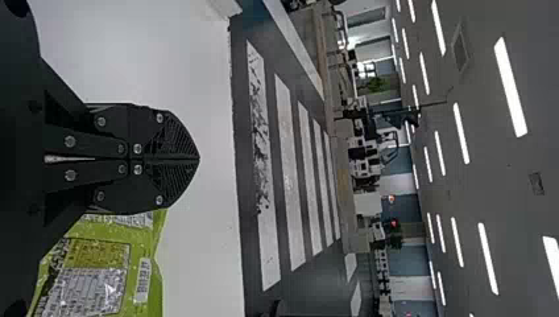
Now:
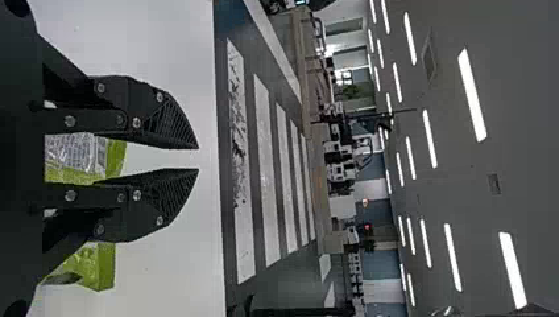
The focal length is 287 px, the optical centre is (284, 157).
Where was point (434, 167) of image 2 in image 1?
[466, 163]
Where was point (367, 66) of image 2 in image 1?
[391, 57]
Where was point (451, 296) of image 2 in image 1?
[486, 298]
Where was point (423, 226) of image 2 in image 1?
[454, 224]
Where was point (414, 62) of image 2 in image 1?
[443, 53]
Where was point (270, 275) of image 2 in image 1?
[296, 279]
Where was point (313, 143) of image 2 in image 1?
[336, 140]
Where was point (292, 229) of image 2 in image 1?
[316, 230]
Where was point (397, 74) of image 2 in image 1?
[424, 65]
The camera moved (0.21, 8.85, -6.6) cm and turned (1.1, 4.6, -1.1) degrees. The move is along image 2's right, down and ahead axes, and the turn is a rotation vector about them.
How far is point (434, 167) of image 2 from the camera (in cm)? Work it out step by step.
In image 1: (466, 163)
Lens distortion: small
Without the rotation = (466, 163) rotated by (-1.1, -4.6, 1.1) degrees = (435, 171)
Disparity in y = 171 - 167 = 4 px, too small to triangulate
Estimated depth ≈ 605.9 cm
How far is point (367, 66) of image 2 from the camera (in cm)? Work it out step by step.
In image 1: (391, 57)
Lens distortion: small
Without the rotation = (391, 57) rotated by (-1.1, -4.6, 1.1) degrees = (367, 67)
Disparity in y = 67 - 66 = 1 px, too small to triangulate
Estimated depth ≈ 1304.4 cm
